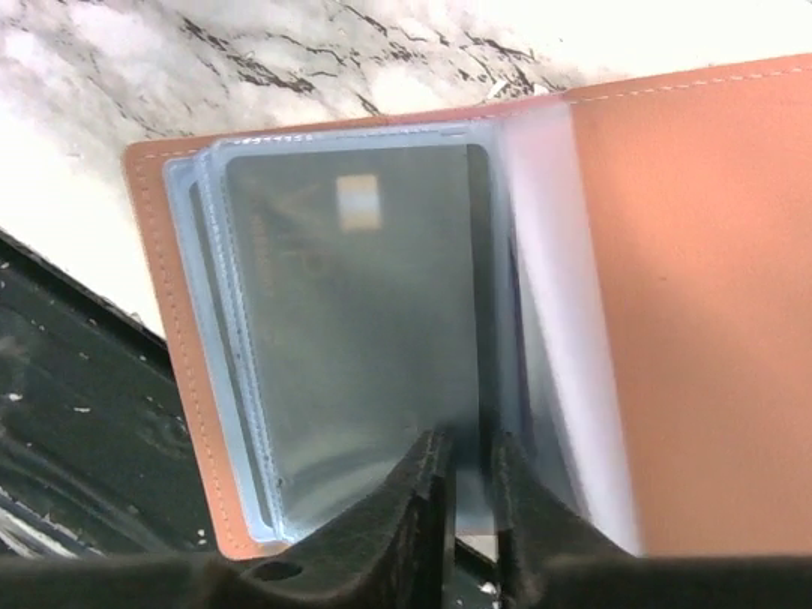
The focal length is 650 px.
Q: Seen through the front of a slide of this image, which side holds the card holder located at (742, 300), right or left?
A: right
Q: Is it true that the part of the card holder located at (742, 300) is anywhere but the left half of the image?
A: yes
